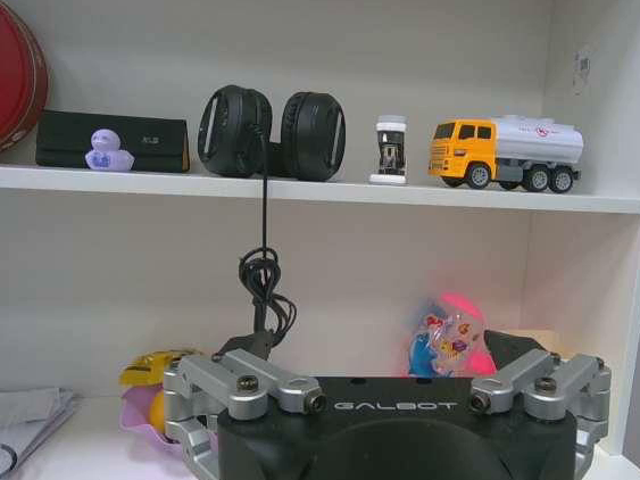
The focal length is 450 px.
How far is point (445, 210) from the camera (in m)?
0.74
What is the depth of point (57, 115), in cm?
52.9
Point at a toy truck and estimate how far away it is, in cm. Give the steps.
Position in the image: (508, 150)
Edges: (430, 149), (580, 156)
Apparent span = √((580 − 430)² + (156 − 149)²) = 150 px
True span ≈ 20.3 cm
Distance = focal length × true span / apparent span = 450 × 20.3 / 150 = 60.9 cm
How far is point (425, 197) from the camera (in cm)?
48.1
